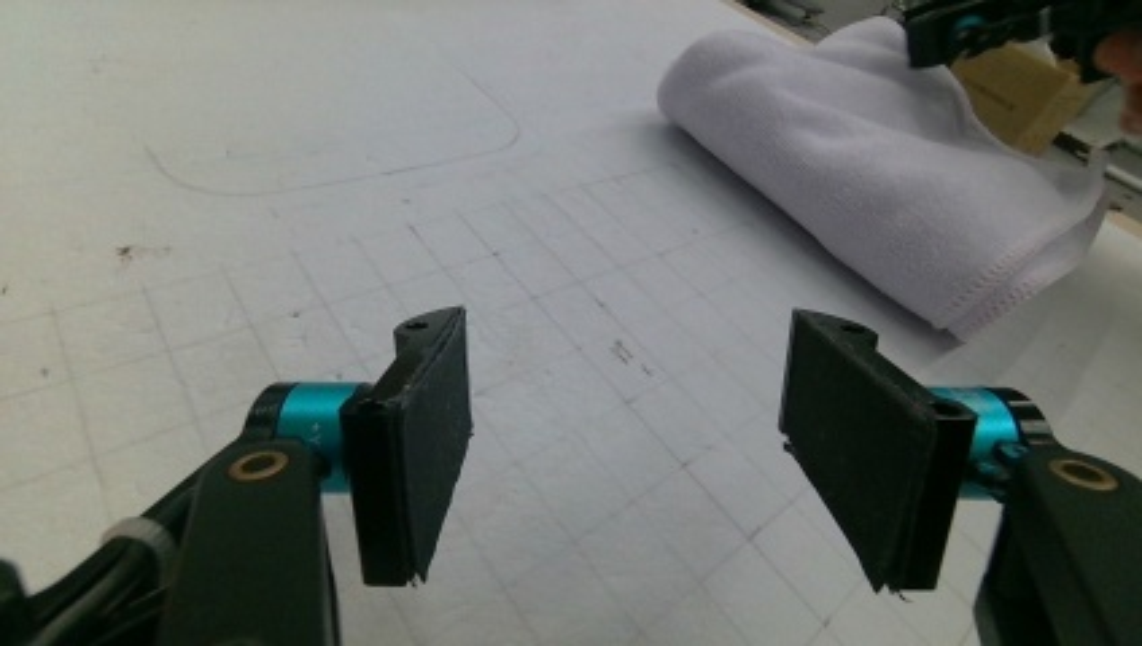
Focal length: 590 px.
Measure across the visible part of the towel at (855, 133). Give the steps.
Real span ≈ 16.8 cm
Edge pixels: (715, 33), (1057, 277)
Span in the image = √((1057 - 715)² + (277 - 33)²) = 420 px
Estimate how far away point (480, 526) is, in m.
0.13
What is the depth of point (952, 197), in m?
0.22
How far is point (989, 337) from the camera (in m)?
0.24
